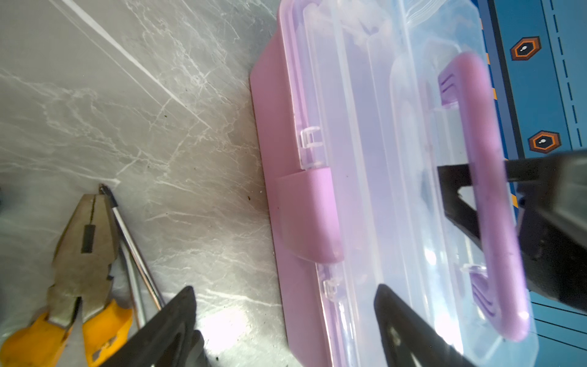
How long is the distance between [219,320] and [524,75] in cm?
73.4

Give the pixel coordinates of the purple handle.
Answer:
[486, 190]

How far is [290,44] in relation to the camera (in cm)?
11.7

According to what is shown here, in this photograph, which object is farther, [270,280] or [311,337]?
[270,280]

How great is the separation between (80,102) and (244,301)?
0.168m

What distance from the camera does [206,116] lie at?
0.539 feet

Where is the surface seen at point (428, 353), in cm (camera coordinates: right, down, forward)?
(4.2, 4.8, 6.1)

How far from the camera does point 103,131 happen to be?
0.424ft

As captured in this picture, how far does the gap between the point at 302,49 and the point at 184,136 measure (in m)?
0.101

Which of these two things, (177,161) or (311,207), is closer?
(311,207)

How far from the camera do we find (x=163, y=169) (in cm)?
14.4

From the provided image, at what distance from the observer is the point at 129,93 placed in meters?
0.139

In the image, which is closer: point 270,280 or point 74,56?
point 74,56

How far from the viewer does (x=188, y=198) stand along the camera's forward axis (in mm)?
151

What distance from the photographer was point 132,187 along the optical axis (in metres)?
0.134

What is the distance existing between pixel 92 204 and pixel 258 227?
0.108 metres

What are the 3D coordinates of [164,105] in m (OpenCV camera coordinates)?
(-0.088, -0.050, 0.149)

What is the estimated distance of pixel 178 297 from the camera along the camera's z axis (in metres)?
0.085
